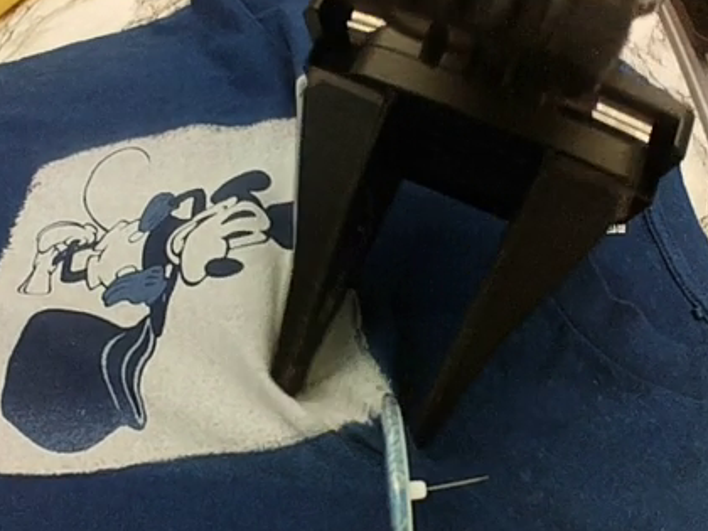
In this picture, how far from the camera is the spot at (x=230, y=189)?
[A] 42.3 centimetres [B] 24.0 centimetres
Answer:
[B] 24.0 centimetres
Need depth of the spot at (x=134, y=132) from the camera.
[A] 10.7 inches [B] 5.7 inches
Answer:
[A] 10.7 inches
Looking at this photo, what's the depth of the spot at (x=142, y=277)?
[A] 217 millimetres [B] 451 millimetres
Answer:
[A] 217 millimetres
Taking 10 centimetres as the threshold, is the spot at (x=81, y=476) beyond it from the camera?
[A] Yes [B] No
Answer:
[A] Yes
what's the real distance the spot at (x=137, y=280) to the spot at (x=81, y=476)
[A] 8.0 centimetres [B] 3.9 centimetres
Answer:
[A] 8.0 centimetres
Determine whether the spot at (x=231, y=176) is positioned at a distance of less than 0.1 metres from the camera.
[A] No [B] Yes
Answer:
[A] No
